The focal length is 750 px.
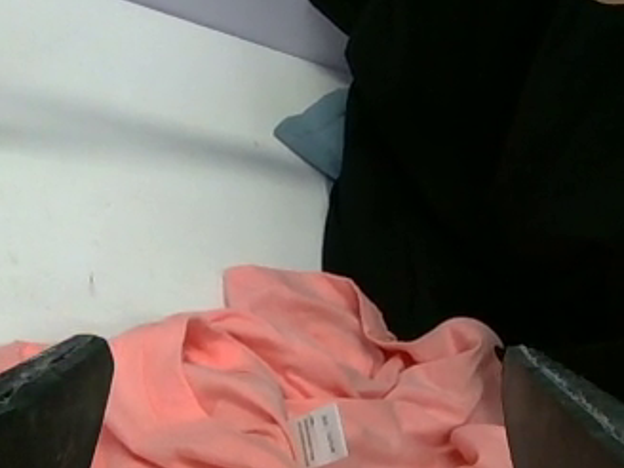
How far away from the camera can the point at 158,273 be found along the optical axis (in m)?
0.476

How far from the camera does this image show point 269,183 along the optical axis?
0.582 meters

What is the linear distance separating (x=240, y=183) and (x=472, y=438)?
25.7cm

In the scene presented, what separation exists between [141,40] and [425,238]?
0.952ft

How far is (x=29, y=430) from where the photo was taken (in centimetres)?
11.4

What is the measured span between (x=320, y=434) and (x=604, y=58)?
0.246m

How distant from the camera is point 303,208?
58.1 cm

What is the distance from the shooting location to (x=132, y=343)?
0.355m

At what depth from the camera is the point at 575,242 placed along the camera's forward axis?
37.9cm

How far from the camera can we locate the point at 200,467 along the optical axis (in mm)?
308

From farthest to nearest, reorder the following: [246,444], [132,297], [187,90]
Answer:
[187,90]
[132,297]
[246,444]

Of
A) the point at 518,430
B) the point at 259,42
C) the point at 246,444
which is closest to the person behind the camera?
the point at 518,430

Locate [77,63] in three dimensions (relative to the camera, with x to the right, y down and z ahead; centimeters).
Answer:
(-17.7, -12.8, 57.6)

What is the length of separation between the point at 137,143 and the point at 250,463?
31.2cm

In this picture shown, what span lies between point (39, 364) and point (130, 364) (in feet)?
0.733

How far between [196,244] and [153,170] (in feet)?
0.226

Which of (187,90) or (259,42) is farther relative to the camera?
(259,42)

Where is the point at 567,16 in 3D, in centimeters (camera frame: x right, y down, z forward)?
(14.2, -12.0, 41.7)

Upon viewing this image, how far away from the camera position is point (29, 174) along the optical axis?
48.5 centimetres

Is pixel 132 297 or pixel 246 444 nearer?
pixel 246 444

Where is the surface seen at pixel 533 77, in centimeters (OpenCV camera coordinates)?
(12.9, -9.1, 43.8)

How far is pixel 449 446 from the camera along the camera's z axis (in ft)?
1.437

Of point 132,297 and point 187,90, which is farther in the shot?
point 187,90
